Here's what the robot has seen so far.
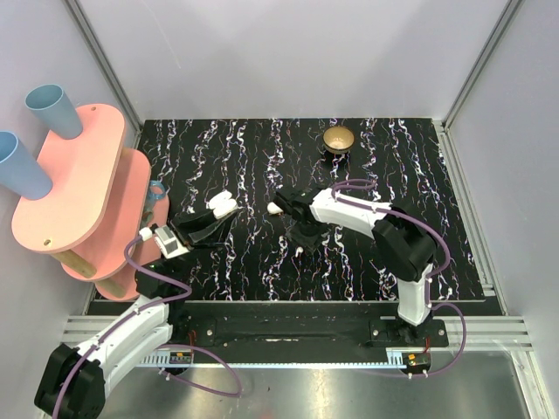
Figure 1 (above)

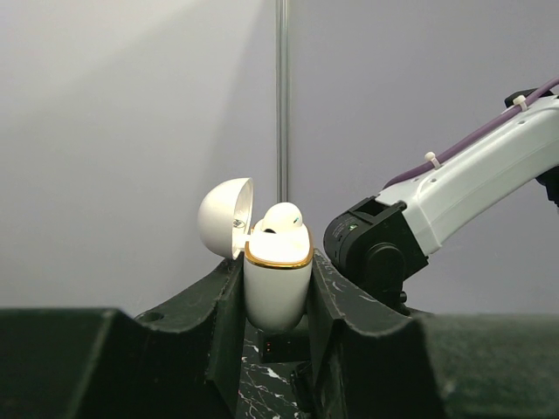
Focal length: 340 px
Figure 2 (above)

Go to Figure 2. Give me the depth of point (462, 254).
78.2 cm.

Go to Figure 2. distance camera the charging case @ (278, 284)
10.4 cm.

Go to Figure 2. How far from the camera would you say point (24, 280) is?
57.2 cm.

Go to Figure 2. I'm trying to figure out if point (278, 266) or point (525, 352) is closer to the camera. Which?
Point (525, 352).

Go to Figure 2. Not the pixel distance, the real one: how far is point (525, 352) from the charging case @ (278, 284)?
7.6 cm.

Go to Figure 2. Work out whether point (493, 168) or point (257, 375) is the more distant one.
Point (257, 375).

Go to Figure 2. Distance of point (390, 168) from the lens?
86.0 cm.

